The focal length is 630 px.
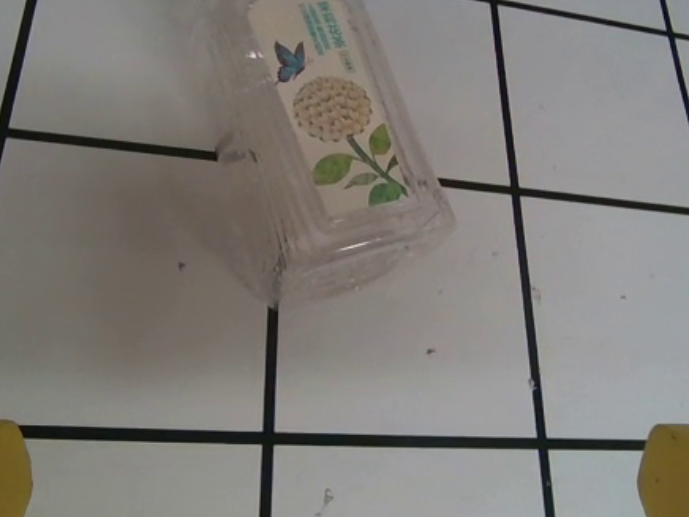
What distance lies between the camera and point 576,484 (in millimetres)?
229

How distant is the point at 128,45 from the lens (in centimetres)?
23.7

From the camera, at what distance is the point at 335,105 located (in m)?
0.183

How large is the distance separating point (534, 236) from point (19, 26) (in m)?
0.218

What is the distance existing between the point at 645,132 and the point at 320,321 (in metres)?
0.183

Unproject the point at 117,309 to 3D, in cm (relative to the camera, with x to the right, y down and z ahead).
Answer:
(-7.5, 1.7, 20.6)

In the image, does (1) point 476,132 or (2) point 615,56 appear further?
(2) point 615,56

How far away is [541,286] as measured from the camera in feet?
0.823

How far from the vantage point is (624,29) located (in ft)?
1.019

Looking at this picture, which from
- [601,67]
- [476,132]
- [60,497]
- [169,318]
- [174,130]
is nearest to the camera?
[60,497]

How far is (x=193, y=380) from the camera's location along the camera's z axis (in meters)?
0.206

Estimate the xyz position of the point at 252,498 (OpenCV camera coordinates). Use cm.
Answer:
(-2.9, 7.5, 19.9)

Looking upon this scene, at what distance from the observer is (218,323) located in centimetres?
21.3

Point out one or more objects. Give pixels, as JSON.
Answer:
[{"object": "clear plastic bottle", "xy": [315, 146]}]

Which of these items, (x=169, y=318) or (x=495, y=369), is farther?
(x=495, y=369)

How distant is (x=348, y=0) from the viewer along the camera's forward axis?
0.663 ft

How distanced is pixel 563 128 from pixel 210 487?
0.682 feet

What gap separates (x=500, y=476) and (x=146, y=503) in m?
0.119
